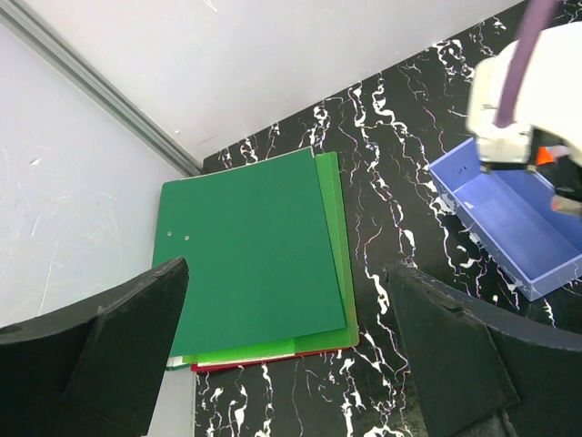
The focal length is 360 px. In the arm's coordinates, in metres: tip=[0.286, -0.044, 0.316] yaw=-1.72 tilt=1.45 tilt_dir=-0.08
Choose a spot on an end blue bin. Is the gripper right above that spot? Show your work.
End blue bin: pixel (534, 241)
Where the gripper would land: (418, 378)
Offset right in the picture ≈ 0.148 m
Offset up in the picture ≈ 0.130 m
Picture right, in the arm's axes = (cos(yaw), sin(yaw)) = (cos(-1.72), sin(-1.72)) = (-0.149, -0.989)
Picture up, in the arm's axes = (-sin(yaw), cos(yaw)) = (0.989, -0.149)
Move = offset right × picture right + offset up × picture up = 0.148 × (-0.149, -0.989) + 0.130 × (0.989, -0.149) = (0.107, -0.166) m
New position = tip + move = (0.286, -0.044) + (0.107, -0.166) = (0.393, -0.210) m
Distance to move = √(0.107² + (-0.166)²) = 0.197 m
Lined up (within 0.02 m)? 0.197 ≥ 0.02, so no
